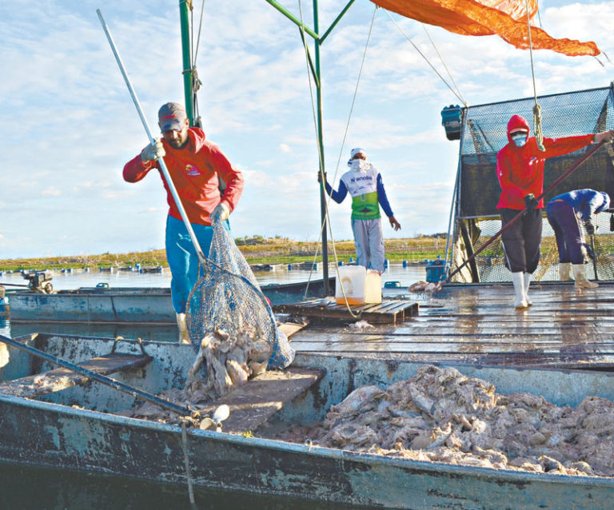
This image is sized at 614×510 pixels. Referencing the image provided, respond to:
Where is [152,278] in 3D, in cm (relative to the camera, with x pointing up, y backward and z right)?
(-130, -2970, -852)

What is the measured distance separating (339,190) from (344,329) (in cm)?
365

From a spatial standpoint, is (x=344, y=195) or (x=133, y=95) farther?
(x=344, y=195)

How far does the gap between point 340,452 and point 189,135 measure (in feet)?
12.2

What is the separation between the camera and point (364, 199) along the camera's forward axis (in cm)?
906

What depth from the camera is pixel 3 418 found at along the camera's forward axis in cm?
407

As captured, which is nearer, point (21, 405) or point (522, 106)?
point (21, 405)

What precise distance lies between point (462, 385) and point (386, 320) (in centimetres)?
271

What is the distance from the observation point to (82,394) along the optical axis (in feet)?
17.3

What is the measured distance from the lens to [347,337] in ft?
18.8

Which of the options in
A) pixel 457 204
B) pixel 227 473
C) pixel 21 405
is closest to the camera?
pixel 227 473

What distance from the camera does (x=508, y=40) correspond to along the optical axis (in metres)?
9.52

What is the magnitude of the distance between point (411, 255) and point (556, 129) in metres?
31.4

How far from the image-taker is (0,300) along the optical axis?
54.6 ft

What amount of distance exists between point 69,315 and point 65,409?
11.6 meters

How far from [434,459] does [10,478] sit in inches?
126

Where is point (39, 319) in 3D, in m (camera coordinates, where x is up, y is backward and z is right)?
(-1.75, -14.69, -7.28)

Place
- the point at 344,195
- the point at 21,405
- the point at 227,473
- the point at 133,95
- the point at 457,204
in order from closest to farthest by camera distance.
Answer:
the point at 227,473, the point at 21,405, the point at 133,95, the point at 344,195, the point at 457,204

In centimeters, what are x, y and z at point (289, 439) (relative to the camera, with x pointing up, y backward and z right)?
(-133, -390, -12)

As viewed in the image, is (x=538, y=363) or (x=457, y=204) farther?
(x=457, y=204)

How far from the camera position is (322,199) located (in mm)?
8906

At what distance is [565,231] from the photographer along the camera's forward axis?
8773 millimetres

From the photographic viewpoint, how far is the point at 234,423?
3.54m
